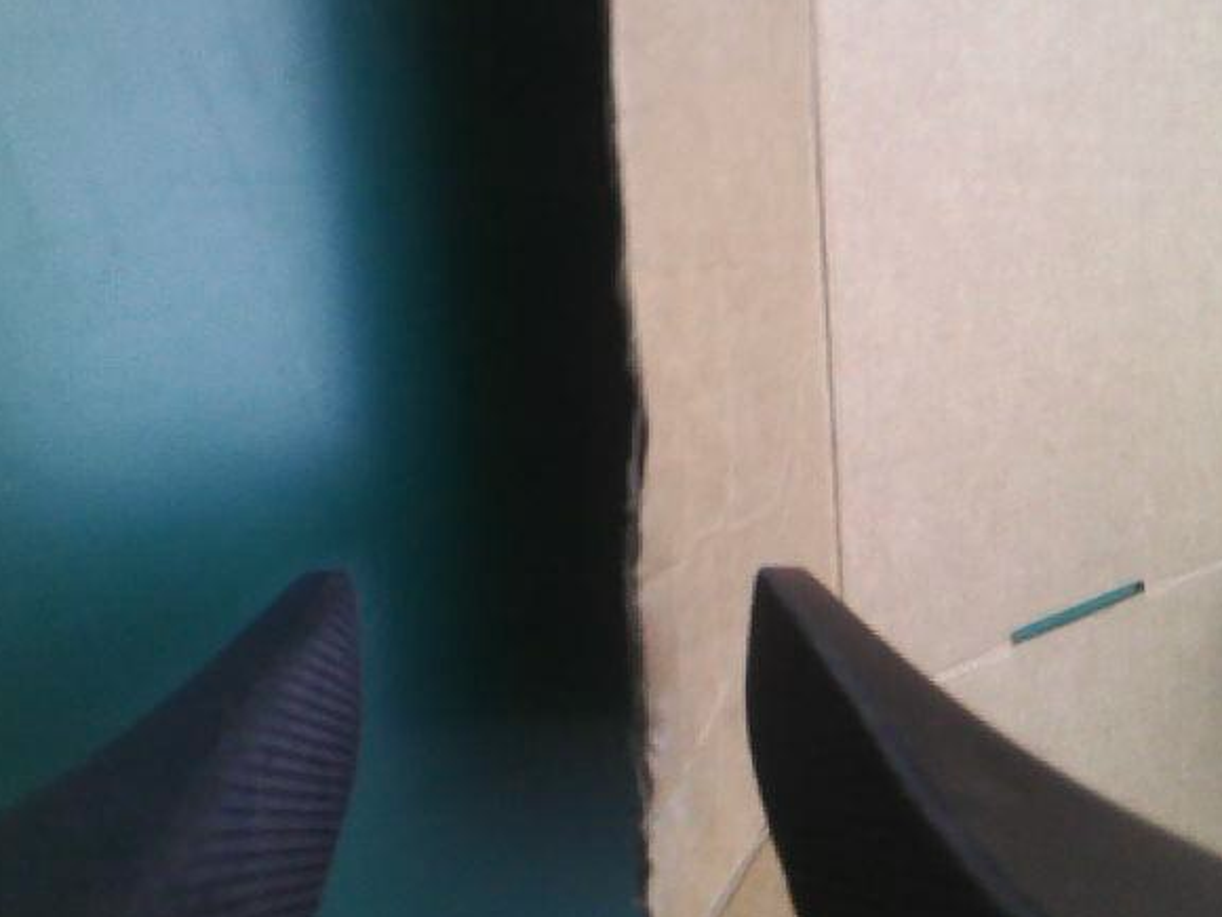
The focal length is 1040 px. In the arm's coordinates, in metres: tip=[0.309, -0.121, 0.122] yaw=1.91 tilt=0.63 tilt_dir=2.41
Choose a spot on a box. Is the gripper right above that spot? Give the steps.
Box: pixel (1022, 232)
Going straight down, the gripper lands at: (382, 555)
Gap right in the picture: about 0.169 m
Gap up in the picture: about 0.051 m
Picture right, in the arm's axes = (cos(yaw), sin(yaw)) = (cos(1.91), sin(1.91)) = (-0.333, 0.943)
Picture up, in the arm's axes = (-sin(yaw), cos(yaw)) = (-0.943, -0.333)
Move = gap right * picture right + gap up * picture up = 0.169 * (-0.333, 0.943) + 0.051 * (-0.943, -0.333) = (-0.104, 0.142) m
Target = tip + move = (0.309, -0.121) + (-0.104, 0.142) = (0.205, 0.021) m
Distance to move = sqrt((-0.104)^2 + 0.142^2) = 0.176 m
Lined up (within 0.02 m)? 0.176 >= 0.02, so no
